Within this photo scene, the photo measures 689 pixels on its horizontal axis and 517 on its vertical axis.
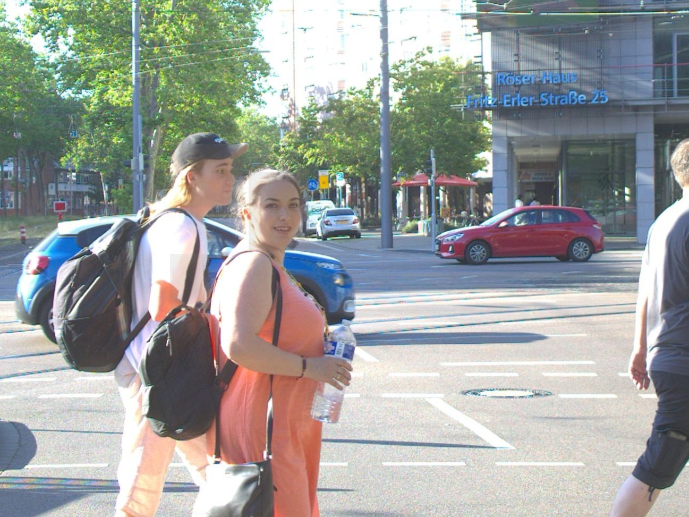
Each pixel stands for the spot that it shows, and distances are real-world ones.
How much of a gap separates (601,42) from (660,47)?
2066 millimetres

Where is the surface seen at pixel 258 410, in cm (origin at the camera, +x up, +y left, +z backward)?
(-45, 25, -535)

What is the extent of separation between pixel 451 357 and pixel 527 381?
2.35 metres

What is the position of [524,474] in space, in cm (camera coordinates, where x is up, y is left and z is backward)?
(-124, -104, -1059)

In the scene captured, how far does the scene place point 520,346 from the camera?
64.5 feet

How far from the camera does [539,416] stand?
1355cm

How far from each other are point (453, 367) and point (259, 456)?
39.9 ft

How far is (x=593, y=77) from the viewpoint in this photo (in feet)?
206

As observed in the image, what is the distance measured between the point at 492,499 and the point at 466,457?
1.70 meters

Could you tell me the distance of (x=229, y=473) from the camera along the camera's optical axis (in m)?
5.33

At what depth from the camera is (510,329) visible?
22.5 metres

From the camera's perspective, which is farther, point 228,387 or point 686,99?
point 686,99

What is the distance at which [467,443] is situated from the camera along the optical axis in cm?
1186

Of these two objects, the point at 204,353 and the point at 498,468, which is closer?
the point at 204,353

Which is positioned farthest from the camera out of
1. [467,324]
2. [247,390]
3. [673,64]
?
[673,64]

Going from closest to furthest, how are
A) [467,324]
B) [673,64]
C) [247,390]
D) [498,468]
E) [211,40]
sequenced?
1. [247,390]
2. [498,468]
3. [467,324]
4. [673,64]
5. [211,40]

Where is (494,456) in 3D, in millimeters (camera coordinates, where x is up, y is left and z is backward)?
(-1223, -936, -11379)

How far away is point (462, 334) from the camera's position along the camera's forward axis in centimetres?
2203

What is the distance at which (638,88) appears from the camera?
209 feet

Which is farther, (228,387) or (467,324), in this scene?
(467,324)

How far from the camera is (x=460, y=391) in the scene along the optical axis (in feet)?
50.6

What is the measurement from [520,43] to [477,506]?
186ft

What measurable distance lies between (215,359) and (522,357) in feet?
43.8
